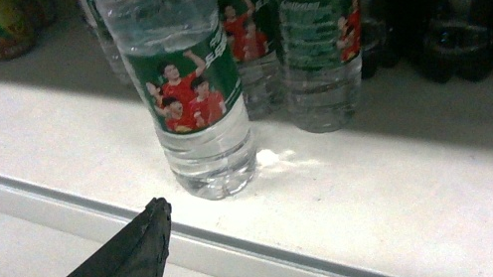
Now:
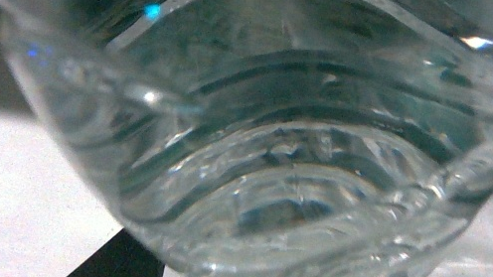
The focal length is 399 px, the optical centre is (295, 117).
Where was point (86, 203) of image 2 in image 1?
[96, 136]
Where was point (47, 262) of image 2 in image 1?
[69, 162]
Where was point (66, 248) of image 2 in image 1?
[80, 156]
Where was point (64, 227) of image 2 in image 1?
[81, 147]
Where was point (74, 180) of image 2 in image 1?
[91, 125]
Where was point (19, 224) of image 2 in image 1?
[56, 146]
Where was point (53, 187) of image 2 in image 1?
[78, 129]
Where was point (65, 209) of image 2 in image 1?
[83, 139]
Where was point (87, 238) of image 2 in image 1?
[94, 152]
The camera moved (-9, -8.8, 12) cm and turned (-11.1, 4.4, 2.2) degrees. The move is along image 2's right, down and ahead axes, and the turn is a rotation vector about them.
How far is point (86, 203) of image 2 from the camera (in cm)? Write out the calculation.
In image 1: (96, 136)
Lens distortion: small
Corrected for the turn = (96, 136) rotated by (11.1, -4.4, -2.2) degrees = (54, 66)
Shift in y = 66 - 203 = -137 px
Pixels from centre = 66 - 117 = -51 px
Depth = (focal length * move down - pixels from centre * move ahead) / shift = (399 * (-8.8) - (-51) * 12) / (-137) = (-3511.2 - (-612)) / (-137) = -2899.2 / (-137) = 21.2 cm
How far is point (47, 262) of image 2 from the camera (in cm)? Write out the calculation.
In image 1: (69, 162)
Lens distortion: small
Corrected for the turn = (69, 162) rotated by (11.1, -4.4, -2.2) degrees = (28, 94)
Shift in y = 94 - 262 = -168 px
Pixels from centre = 94 - 117 = -23 px
Depth = (focal length * move down - pixels from centre * move ahead) / shift = (399 * (-8.8) - (-23) * 12) / (-168) = (-3511.2 - (-276)) / (-168) = -3235.2 / (-168) = 19.3 cm
